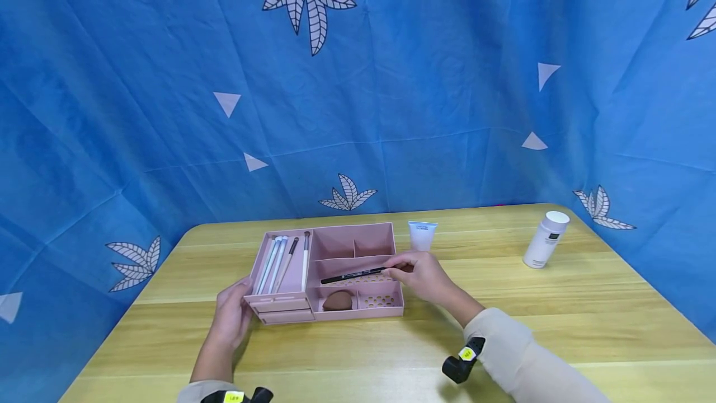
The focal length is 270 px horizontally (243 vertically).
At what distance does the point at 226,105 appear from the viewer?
534 millimetres

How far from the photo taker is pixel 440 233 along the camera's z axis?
0.653 metres

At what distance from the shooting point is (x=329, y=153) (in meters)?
0.622

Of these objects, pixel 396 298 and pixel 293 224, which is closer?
pixel 396 298

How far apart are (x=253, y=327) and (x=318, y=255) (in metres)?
0.191

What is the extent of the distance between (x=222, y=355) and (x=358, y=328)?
0.214m

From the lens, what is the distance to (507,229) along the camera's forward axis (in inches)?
25.46

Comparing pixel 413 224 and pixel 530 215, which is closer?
pixel 413 224

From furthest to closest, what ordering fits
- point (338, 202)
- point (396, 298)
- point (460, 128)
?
point (338, 202)
point (460, 128)
point (396, 298)

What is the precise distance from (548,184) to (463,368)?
1.758 feet

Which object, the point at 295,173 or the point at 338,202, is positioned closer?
the point at 295,173

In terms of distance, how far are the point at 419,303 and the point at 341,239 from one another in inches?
7.97

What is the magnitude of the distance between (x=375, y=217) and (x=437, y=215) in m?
0.162

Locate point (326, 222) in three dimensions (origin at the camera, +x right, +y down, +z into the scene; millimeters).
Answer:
(-79, 63, 742)

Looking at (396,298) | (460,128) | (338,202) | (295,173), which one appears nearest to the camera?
(396,298)

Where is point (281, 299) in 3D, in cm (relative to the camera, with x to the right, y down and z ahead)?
(-11.9, 17.5, 43.7)

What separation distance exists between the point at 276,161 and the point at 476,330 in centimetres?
51.6

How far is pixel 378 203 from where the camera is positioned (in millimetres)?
718

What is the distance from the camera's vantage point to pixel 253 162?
24.26 inches

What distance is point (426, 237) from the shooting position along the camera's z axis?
528 millimetres

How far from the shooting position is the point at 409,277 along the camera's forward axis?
1.412 feet

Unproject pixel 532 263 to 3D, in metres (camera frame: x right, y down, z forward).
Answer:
(0.354, 0.139, 0.544)

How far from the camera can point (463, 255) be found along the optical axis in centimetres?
59.4
